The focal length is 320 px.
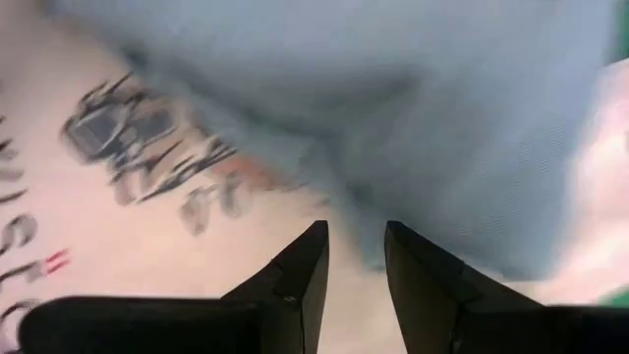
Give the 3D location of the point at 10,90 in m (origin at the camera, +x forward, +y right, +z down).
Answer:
(0.146, -0.142, -0.041)

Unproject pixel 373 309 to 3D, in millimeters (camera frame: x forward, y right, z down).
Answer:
(140, 25, 57)

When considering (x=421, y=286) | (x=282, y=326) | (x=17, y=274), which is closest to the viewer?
(x=282, y=326)

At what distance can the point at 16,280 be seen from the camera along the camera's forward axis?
0.436 feet

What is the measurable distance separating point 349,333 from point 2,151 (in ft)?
0.58

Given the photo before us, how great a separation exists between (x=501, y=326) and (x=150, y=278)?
0.444 ft

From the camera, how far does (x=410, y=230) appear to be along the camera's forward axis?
9.4cm

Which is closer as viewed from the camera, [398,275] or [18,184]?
[398,275]

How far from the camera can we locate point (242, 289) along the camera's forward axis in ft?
0.20

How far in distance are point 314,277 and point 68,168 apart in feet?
0.45

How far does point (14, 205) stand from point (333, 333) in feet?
0.50

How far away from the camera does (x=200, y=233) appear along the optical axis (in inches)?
5.55

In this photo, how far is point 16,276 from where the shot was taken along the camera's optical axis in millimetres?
133

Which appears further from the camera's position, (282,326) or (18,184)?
(18,184)

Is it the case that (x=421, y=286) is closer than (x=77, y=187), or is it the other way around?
(x=421, y=286)

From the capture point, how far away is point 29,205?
0.457 feet

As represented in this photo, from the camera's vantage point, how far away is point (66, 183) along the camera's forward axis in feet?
0.47

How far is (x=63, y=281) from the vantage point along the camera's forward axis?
5.27 inches

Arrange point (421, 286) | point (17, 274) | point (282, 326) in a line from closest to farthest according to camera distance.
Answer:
point (282, 326) < point (421, 286) < point (17, 274)

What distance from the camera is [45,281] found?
133mm

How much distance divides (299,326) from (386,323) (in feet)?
0.31

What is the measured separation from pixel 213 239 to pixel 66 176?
73 mm

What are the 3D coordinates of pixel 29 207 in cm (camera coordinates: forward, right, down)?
(13.9, -12.7, 1.2)
